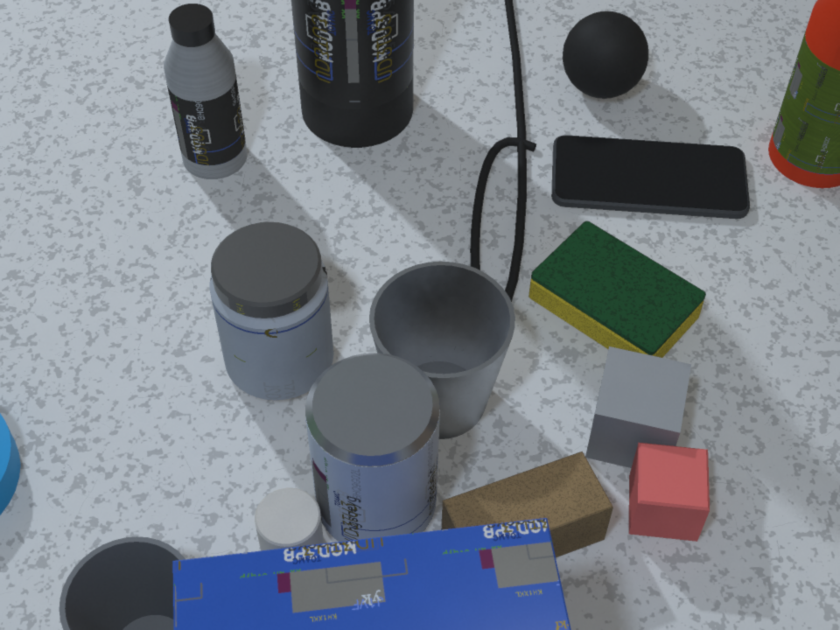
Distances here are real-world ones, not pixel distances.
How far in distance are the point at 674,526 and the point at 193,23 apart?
45.3 cm

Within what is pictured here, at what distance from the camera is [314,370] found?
31.43 inches

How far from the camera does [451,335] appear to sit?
0.810m

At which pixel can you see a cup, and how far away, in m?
(447,334), 0.810 m

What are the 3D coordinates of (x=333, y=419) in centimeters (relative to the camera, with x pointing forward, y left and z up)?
(67.5, 4.7, -5.7)

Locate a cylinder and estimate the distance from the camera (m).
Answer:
(288, 520), 0.717 m

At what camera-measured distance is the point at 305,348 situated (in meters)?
0.774

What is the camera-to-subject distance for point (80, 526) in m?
0.757

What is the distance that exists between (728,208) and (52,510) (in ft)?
1.680

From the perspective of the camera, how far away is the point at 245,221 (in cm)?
90.7

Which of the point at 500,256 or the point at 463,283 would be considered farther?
the point at 500,256

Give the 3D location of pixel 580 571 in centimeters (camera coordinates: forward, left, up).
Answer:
(74.1, -9.6, -15.3)

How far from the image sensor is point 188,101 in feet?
2.855

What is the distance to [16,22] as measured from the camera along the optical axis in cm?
103.8

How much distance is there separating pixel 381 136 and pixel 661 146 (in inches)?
8.36

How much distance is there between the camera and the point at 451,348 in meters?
0.818

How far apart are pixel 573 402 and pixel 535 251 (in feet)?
0.428

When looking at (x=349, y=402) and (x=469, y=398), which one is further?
(x=469, y=398)

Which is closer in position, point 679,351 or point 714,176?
point 679,351
